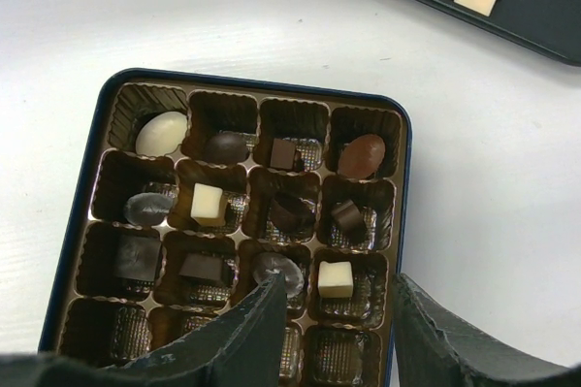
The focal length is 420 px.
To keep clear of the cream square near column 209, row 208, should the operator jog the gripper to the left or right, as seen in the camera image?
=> right
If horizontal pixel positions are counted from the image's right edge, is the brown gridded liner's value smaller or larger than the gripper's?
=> larger
